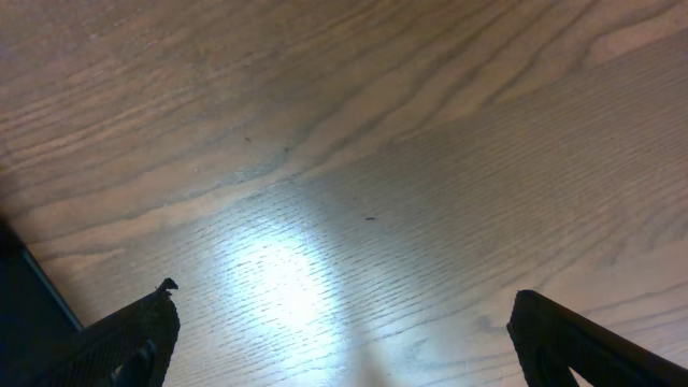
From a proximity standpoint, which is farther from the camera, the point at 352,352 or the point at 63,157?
the point at 352,352

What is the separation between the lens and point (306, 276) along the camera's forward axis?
280 mm

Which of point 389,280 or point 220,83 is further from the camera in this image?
point 389,280

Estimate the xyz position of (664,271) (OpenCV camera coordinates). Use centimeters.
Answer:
(29.7, 7.3, 31.7)

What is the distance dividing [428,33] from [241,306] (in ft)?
0.81

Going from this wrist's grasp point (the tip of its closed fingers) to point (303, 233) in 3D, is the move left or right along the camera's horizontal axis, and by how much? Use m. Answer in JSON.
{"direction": "left", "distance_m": 0.028}

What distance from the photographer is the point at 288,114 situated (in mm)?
239

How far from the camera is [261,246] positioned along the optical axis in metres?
0.27

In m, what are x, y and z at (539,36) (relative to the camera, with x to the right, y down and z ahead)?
(0.137, -0.108, 0.239)

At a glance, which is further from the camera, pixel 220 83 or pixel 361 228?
pixel 361 228

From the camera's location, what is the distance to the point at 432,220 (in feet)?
0.91

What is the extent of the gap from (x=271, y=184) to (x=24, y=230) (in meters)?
0.18

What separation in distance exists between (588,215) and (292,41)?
0.27 m

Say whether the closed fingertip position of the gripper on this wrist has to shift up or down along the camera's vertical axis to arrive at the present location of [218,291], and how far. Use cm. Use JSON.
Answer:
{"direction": "down", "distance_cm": 4.5}

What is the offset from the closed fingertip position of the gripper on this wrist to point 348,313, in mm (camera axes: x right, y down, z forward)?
(7, 68, 201)

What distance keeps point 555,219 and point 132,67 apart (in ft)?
1.09

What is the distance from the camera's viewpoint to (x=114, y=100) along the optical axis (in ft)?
0.74

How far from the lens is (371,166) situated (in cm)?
25.6

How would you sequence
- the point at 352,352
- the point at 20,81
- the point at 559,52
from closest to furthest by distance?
the point at 20,81, the point at 559,52, the point at 352,352

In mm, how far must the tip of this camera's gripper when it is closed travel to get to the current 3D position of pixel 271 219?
175

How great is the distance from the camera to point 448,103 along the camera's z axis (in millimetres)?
247

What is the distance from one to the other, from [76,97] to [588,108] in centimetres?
35.7

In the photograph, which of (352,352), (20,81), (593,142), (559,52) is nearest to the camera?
(20,81)

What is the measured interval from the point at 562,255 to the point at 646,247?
3.14 inches

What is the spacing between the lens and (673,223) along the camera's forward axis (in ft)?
0.99

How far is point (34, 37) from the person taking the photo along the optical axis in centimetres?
20.9

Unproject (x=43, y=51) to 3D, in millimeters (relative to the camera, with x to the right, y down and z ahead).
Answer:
(-182, -86, 212)
